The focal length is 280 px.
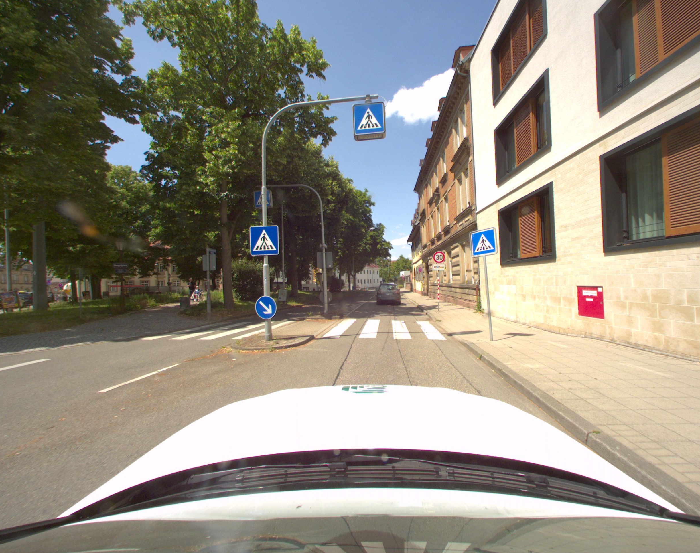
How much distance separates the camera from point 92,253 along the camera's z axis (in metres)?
18.5

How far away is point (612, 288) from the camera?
563cm

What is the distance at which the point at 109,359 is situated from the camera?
6308 mm

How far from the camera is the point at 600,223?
583 cm

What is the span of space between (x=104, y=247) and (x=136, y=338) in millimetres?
14863

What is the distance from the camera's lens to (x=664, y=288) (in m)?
4.62

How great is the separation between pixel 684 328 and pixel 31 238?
28404 millimetres

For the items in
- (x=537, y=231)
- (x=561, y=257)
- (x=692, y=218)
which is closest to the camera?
(x=692, y=218)

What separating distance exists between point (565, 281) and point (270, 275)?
19853 millimetres

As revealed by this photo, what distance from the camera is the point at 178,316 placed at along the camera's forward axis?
1380cm

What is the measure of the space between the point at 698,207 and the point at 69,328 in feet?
55.5

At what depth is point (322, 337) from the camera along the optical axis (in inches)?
314

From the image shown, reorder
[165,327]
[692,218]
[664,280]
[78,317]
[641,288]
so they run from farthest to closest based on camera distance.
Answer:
[78,317] → [165,327] → [641,288] → [664,280] → [692,218]

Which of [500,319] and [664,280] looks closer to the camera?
[664,280]

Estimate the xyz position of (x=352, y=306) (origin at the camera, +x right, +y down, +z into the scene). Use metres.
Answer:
(0.18, 2.04, 18.84)

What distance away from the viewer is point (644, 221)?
5481mm

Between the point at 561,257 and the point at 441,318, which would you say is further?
the point at 441,318

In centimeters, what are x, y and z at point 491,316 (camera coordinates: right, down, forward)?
(583, 162, 1115)

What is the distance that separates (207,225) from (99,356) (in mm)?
9475

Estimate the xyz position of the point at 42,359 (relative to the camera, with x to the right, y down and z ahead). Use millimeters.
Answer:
(-6831, 1833, 6445)

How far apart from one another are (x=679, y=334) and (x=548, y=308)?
127 inches

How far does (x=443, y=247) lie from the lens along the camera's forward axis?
19674mm

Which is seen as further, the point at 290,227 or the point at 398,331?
the point at 290,227
